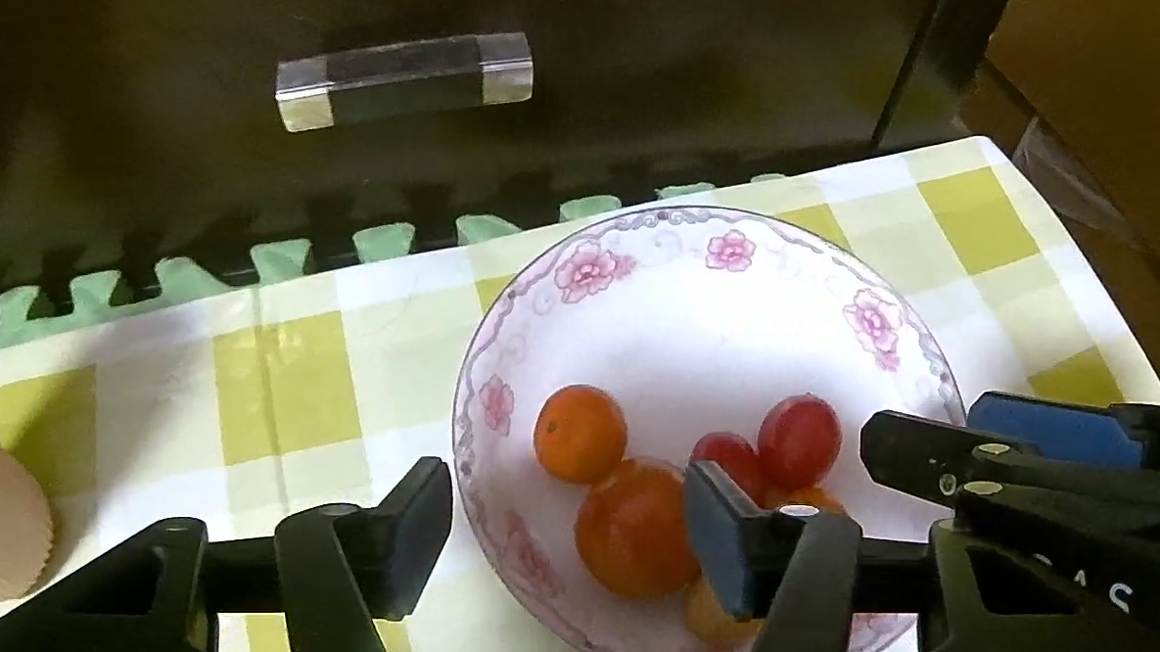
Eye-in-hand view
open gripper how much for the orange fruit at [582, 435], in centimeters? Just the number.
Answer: 3.0
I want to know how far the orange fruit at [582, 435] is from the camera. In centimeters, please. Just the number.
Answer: 23.6
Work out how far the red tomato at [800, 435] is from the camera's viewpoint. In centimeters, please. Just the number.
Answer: 23.7
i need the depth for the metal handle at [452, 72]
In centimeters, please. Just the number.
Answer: 24.0
